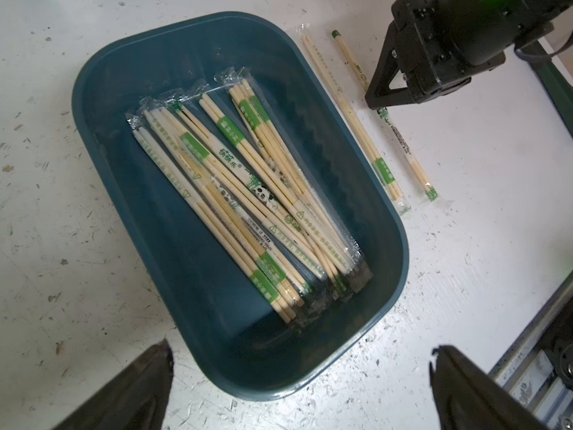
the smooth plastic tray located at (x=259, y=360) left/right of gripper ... Left
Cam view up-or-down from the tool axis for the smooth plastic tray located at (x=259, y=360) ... Down
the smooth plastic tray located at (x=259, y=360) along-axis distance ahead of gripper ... 3 in
